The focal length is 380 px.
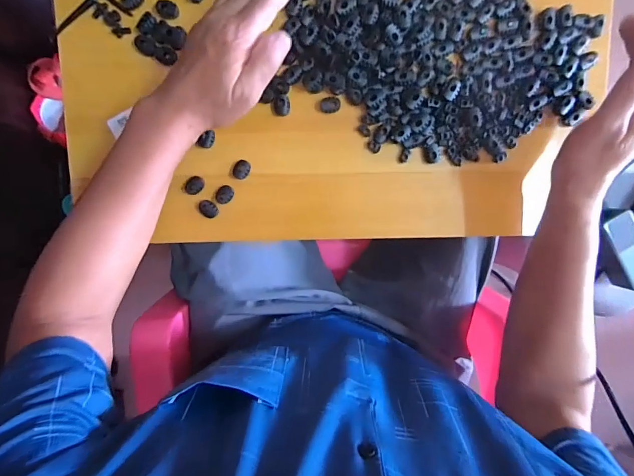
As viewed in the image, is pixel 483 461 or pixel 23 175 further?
pixel 23 175

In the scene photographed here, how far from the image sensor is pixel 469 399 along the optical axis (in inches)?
13.48

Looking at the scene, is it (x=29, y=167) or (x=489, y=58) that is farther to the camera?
(x=29, y=167)

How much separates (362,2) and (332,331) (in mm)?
357

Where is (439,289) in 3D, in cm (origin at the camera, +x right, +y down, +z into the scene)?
(16.5, 7.0, 51.2)

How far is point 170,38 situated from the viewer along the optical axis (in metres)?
0.394

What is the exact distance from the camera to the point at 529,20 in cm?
40.5

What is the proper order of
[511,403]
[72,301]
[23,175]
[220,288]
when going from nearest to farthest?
[72,301] < [511,403] < [220,288] < [23,175]

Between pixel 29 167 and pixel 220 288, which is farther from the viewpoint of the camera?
pixel 29 167

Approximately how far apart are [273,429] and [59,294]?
8.34 inches

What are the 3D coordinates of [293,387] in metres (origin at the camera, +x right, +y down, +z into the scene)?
(-0.020, 0.126, 0.320)

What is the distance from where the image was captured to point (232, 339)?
1.602ft

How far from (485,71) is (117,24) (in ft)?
1.291

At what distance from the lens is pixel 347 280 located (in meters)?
0.582

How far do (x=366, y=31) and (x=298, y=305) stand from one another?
335 millimetres

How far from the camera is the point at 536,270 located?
0.380 m

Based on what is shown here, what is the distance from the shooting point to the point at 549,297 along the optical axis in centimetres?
37.2

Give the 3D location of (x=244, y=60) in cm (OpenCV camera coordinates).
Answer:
(-6.0, -14.7, 31.5)

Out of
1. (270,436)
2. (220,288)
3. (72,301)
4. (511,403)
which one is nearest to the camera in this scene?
(270,436)

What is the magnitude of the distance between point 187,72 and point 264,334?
0.290m

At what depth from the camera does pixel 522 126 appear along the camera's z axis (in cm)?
42.1

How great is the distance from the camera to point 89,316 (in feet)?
1.111

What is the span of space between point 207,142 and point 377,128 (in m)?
0.186
